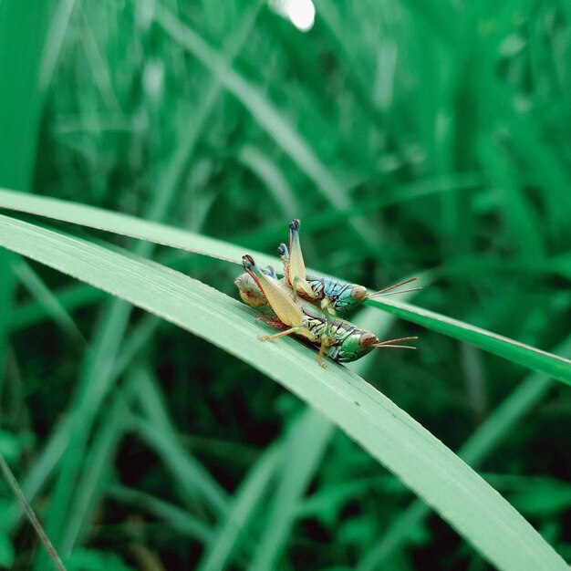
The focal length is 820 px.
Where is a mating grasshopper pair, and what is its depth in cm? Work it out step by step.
Position in the image: (304, 309)
Edges: (242, 260), (413, 347)
Apparent size = sqrt((413 - 242)^2 + (347 - 260)^2) = 192 px
Actual size ≈ 3.1 cm
Distance = focal length * actual size / apparent size = 820 * 3.1 / 192 = 13.2 cm
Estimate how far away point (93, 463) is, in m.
0.199
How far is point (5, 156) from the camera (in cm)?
13.5
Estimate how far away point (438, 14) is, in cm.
18.9
